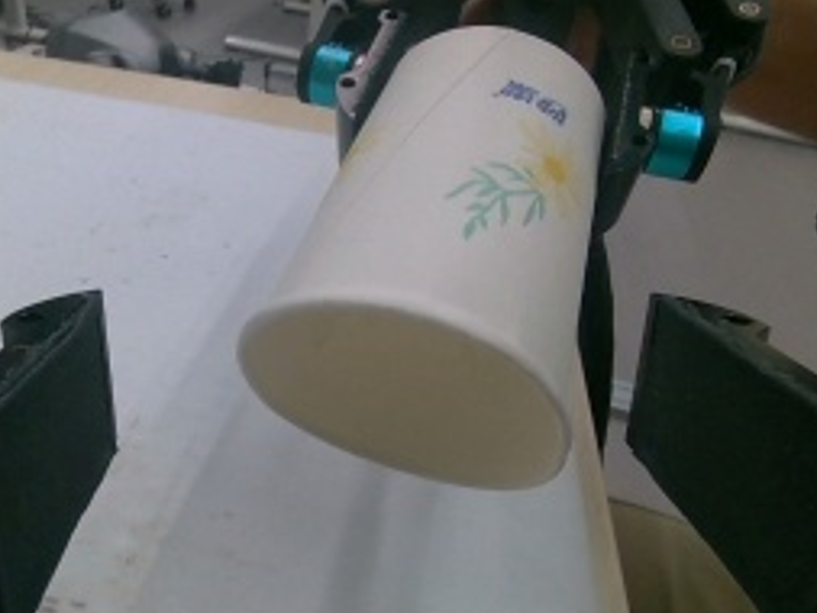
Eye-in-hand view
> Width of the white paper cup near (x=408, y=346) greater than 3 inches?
No
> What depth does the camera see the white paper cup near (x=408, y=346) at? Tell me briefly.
I'd estimate 4.3 inches.
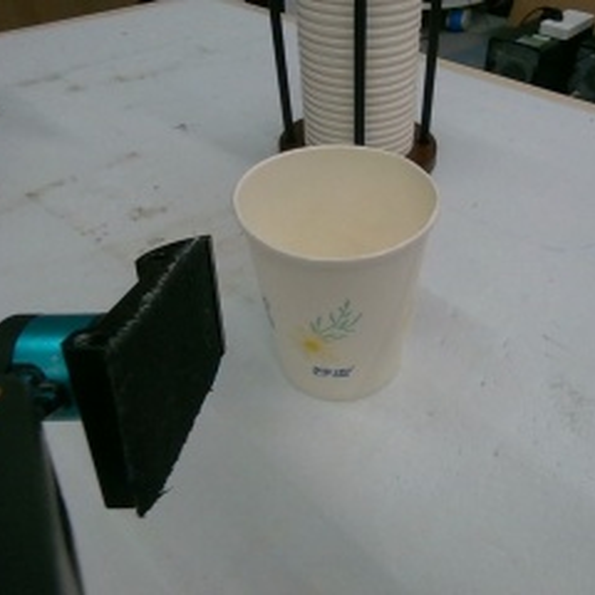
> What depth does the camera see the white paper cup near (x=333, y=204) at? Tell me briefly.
I'd estimate 8.5 inches.
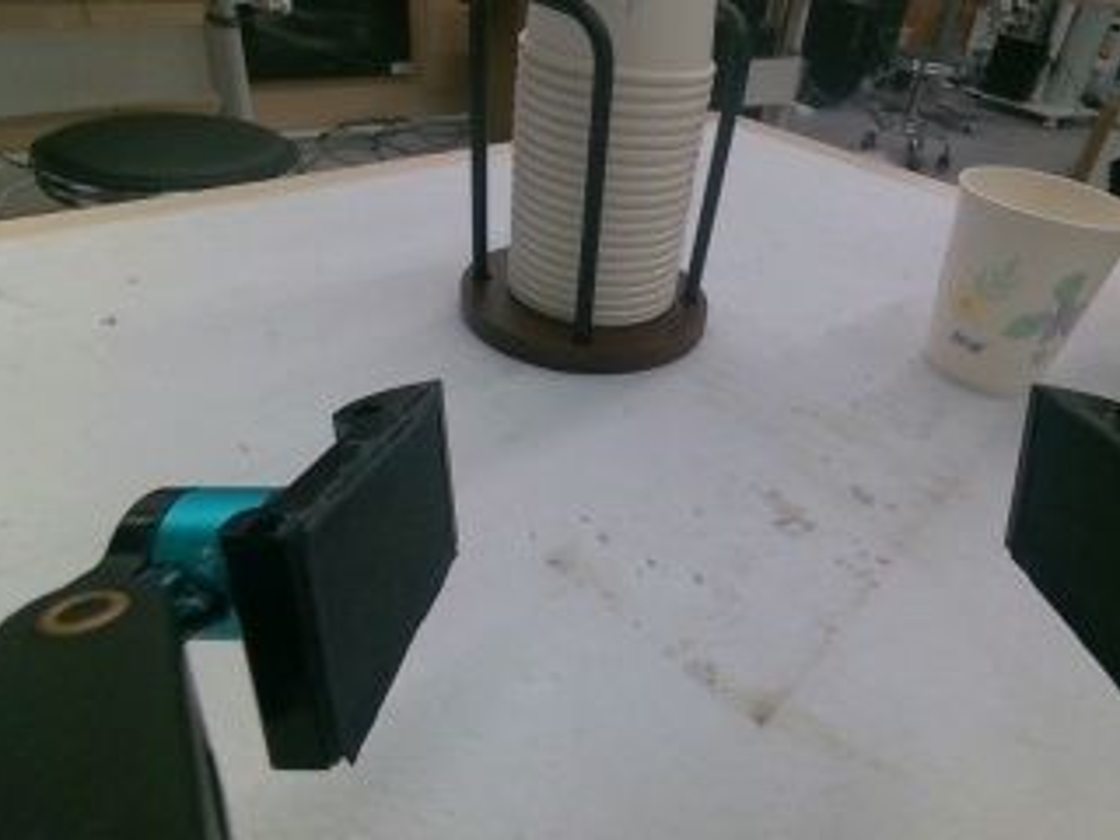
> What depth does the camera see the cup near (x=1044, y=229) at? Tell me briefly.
I'd estimate 11.0 inches.
